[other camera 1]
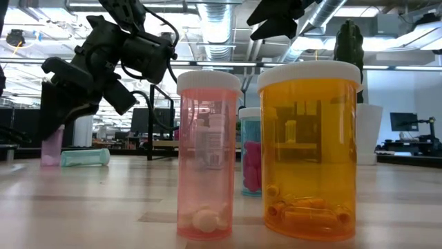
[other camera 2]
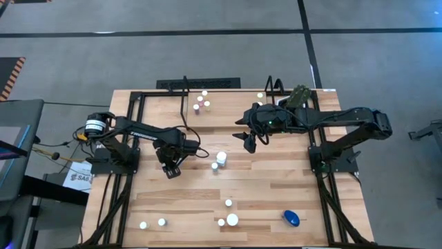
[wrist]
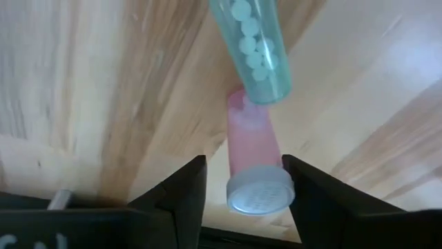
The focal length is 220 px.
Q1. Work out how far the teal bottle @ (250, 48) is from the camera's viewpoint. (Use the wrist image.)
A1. 3.4 inches

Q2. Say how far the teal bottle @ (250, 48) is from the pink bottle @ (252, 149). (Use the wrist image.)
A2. 1.6 inches

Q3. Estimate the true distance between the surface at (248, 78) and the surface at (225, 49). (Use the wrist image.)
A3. 0.8 inches

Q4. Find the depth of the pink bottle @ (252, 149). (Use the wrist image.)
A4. 3.7 inches

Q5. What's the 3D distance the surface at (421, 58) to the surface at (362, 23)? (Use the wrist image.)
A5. 1.7 inches

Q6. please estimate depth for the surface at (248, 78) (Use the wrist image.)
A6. 3.9 inches

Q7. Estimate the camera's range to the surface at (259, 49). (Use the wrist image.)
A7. 3.5 inches

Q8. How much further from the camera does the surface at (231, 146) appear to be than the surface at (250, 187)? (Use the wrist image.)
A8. 0.9 inches

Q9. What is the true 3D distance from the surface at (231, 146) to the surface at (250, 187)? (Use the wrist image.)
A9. 1.0 inches

